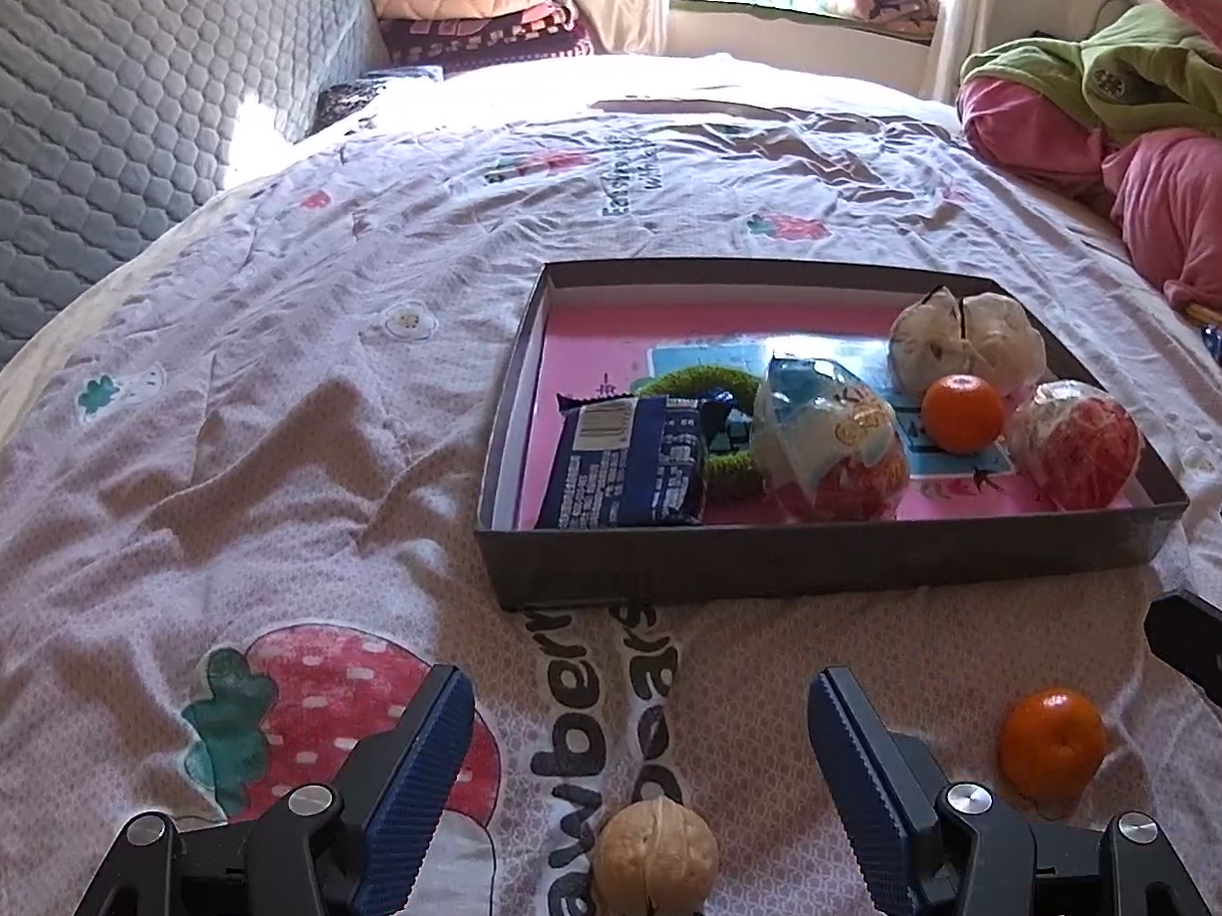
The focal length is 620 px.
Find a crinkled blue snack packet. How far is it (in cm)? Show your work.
Location: (622, 461)
Edges: (553, 460), (705, 466)
Span in the image = √((705 − 553)² + (466 − 460)²) = 152 px
Actual span ≈ 5.4 cm
Distance = focal length × actual span ÷ span in the image = 620 × 5.4 ÷ 152 = 22.0 cm
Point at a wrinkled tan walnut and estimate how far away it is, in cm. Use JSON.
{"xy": [657, 859], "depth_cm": 13.5}
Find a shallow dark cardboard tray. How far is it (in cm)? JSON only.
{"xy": [817, 566], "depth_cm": 20.2}
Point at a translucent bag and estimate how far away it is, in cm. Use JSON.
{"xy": [966, 346], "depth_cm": 27.3}
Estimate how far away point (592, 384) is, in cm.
30.1
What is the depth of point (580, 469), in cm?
21.1
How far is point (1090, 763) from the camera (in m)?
0.148
